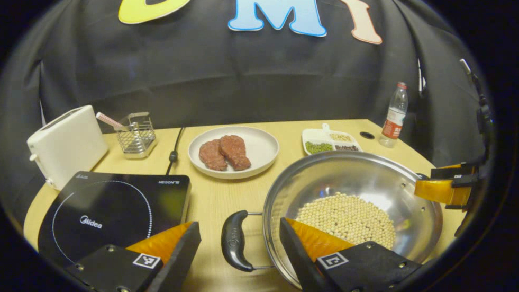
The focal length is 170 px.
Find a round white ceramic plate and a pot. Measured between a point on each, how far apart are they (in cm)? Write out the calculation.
Round white ceramic plate: pixel (261, 149), depth ~ 41.5 cm
Pot: pixel (352, 205), depth ~ 21.8 cm
Offset in the image plane ~ 16.7 cm
Depth offset = 41.5 - 21.8 = 19.7 cm
Distance = sqrt(offset in the image plane**2 + depth offset**2) = sqrt(16.7**2 + 19.7**2) = 25.8 cm
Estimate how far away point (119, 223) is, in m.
0.15
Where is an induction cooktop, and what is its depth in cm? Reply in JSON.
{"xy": [114, 210], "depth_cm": 16.7}
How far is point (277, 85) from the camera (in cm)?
56.8
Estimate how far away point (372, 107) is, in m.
0.61
